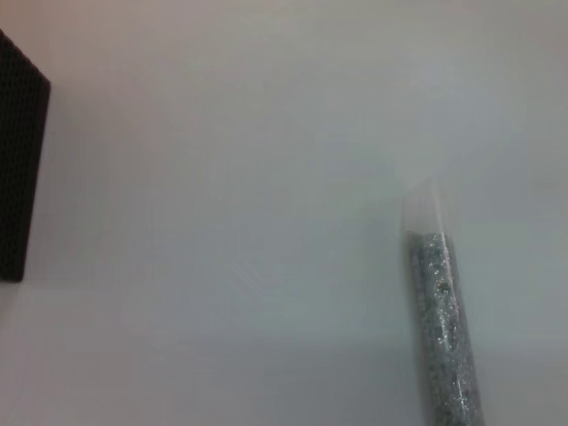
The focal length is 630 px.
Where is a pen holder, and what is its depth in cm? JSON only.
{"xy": [21, 175], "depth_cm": 20.3}
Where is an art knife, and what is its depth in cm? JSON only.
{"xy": [445, 355], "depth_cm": 19.8}
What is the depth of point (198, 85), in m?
0.218
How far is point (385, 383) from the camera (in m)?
0.196
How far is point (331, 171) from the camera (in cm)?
21.1
